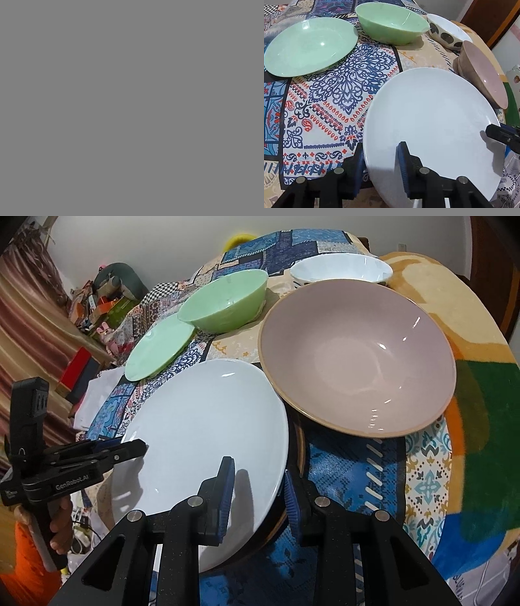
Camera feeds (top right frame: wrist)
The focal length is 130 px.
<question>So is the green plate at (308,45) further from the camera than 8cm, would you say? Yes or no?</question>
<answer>yes</answer>
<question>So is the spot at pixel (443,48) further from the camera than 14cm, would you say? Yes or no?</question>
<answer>yes</answer>
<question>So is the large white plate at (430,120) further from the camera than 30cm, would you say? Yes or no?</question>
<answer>no</answer>
